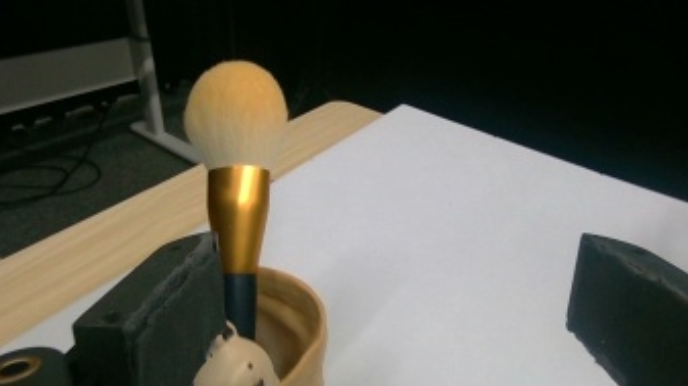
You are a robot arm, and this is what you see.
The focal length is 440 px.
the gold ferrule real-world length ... 1.8 inches
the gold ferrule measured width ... 0.9 inches
